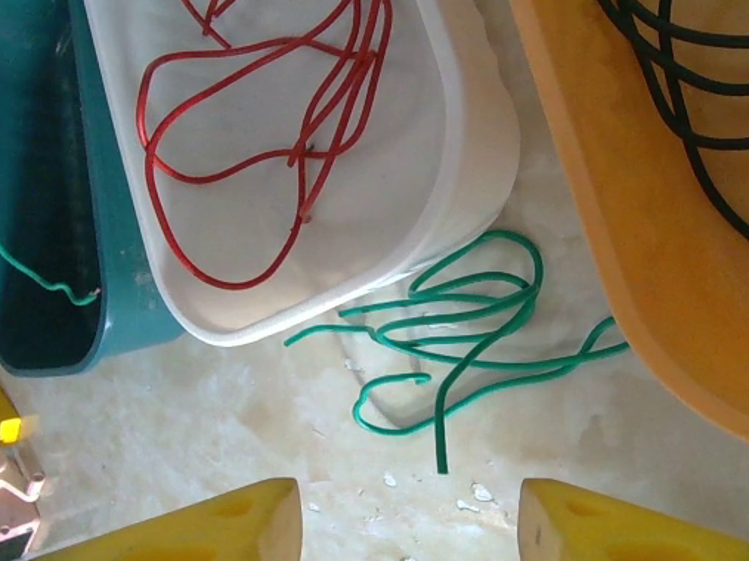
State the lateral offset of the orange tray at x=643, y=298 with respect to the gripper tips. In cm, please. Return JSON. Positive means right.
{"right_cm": 5.5}
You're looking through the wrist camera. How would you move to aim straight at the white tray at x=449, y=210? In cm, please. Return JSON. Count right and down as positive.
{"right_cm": 1.2, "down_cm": -2.1}
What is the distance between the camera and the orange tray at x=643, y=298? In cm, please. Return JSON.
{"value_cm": 13.5}
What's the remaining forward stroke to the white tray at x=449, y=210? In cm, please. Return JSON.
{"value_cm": 8.8}
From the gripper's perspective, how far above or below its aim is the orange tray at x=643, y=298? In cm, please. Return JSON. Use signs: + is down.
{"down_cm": -1.1}
